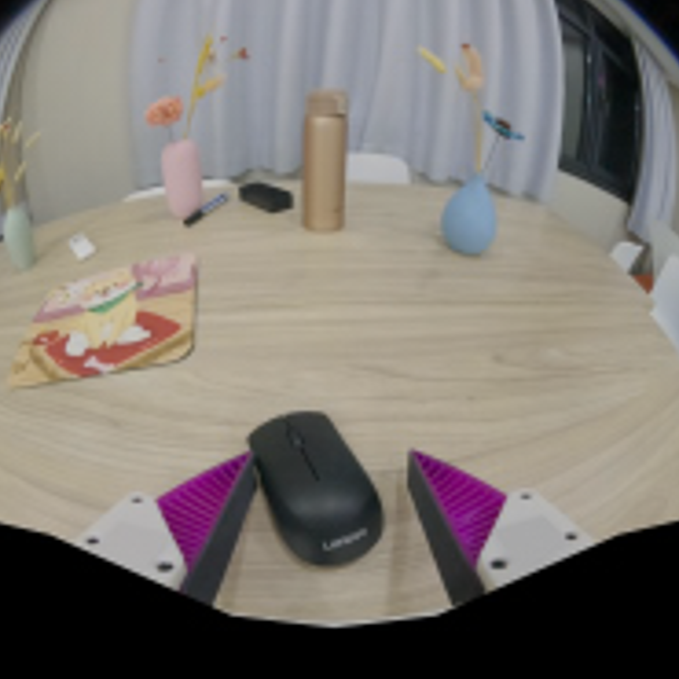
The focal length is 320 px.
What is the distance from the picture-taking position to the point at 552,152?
0.980m

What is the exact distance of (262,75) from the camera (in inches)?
30.05

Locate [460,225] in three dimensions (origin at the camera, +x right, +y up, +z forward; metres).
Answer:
(0.172, 0.160, 0.412)

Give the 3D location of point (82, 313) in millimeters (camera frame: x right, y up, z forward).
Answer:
(-309, 30, 293)

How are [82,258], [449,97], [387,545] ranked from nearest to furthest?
[387,545] → [82,258] → [449,97]

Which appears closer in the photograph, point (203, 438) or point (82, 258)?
point (203, 438)

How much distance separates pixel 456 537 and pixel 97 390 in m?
0.290

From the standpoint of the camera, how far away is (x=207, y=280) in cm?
35.6

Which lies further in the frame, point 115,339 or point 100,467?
point 115,339

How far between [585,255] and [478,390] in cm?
60.4

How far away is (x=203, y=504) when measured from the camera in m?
0.101

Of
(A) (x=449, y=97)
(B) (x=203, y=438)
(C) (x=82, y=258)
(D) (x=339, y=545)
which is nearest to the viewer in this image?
(D) (x=339, y=545)

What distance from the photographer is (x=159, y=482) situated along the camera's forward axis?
6.93 inches

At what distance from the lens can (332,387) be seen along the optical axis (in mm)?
253

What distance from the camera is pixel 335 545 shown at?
0.428 ft

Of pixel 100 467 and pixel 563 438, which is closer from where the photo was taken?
pixel 100 467

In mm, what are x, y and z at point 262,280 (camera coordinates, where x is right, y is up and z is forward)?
(-89, 68, 360)

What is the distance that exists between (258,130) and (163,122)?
0.662 metres

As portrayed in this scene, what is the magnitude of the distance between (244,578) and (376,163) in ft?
3.819

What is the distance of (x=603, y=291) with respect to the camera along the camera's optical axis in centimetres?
44.2

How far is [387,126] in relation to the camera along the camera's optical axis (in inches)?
37.58

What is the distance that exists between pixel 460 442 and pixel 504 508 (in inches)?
5.54

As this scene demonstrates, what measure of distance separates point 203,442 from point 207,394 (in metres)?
0.044
